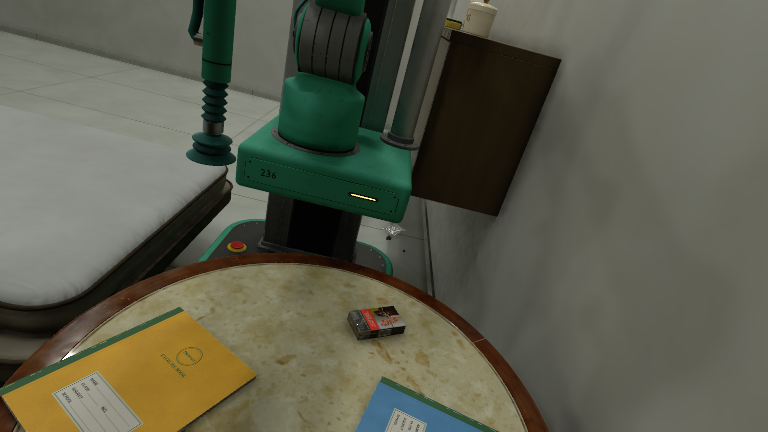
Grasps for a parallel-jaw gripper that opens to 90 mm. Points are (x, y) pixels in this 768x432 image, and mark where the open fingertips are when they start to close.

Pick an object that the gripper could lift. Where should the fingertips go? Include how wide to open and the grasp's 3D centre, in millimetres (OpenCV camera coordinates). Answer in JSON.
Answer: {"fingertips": [[365, 306], [395, 344]], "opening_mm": 82, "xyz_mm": [-6, 159, 599]}

